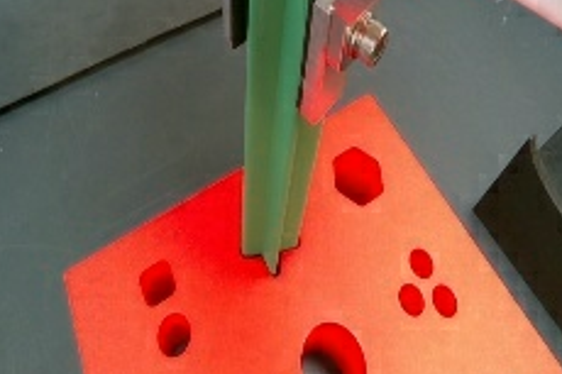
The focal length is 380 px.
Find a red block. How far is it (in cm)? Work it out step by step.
Pixel: (182, 336)
Endpoints: (69, 272), (492, 272)
Apparent size = 492 − 69 = 423 px
True size ≈ 25.4 cm
Distance from the camera = focal length × true size / apparent size = 380 × 25.4 / 423 = 22.8 cm
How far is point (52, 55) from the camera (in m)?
0.34
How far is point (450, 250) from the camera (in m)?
0.24
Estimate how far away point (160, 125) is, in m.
0.34
